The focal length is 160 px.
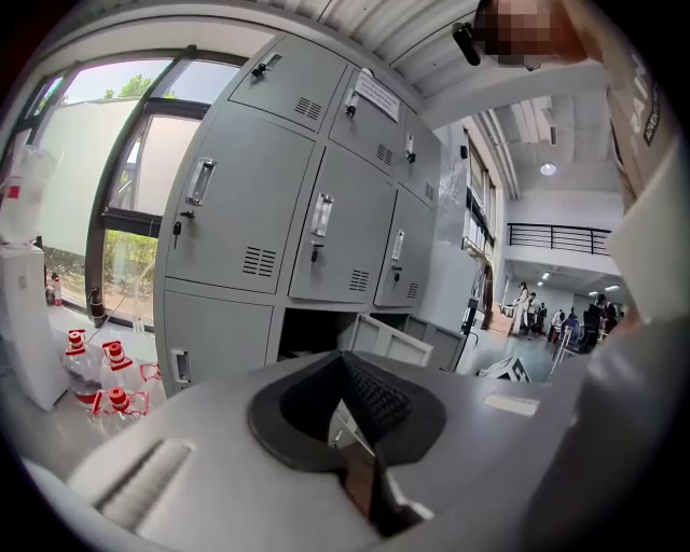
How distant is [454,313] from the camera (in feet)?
2.794

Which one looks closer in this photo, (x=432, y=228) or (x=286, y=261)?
(x=286, y=261)

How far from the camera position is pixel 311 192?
0.387 meters

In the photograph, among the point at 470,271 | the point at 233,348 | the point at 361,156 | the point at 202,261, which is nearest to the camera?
the point at 202,261

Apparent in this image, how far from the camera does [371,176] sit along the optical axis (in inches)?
18.47

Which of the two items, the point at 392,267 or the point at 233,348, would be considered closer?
the point at 233,348

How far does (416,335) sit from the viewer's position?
64.1 centimetres

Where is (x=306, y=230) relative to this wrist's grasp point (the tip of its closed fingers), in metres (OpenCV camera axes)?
(-0.097, -0.162, 0.276)

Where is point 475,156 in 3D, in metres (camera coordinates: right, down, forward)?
(3.745, -3.323, 3.221)

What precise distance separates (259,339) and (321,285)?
0.711 ft

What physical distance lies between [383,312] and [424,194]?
20.86 inches

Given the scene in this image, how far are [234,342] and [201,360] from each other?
106mm

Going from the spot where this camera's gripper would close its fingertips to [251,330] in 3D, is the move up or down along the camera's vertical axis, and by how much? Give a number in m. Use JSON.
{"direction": "down", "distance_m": 0.086}

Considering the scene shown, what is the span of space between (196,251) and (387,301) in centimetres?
57.9

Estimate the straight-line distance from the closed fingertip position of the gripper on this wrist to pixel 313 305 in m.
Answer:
0.342

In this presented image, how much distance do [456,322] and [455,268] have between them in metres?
0.407

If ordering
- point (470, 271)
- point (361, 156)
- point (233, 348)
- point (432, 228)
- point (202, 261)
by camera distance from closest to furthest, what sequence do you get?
point (202, 261)
point (233, 348)
point (361, 156)
point (432, 228)
point (470, 271)

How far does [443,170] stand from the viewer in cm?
77.1

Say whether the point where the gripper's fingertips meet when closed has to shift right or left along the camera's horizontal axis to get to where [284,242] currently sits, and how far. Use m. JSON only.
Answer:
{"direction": "left", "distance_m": 0.150}

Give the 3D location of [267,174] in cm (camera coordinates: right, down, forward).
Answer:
(-17.6, -23.5, 32.6)

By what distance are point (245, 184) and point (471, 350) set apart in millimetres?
3762

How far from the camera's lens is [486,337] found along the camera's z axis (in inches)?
114.69

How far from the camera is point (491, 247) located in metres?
4.074

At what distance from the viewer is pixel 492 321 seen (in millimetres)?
3539

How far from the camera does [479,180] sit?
11.011ft

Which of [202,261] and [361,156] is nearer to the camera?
[202,261]

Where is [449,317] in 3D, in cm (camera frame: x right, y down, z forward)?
(60.3, 24.6, 81.6)
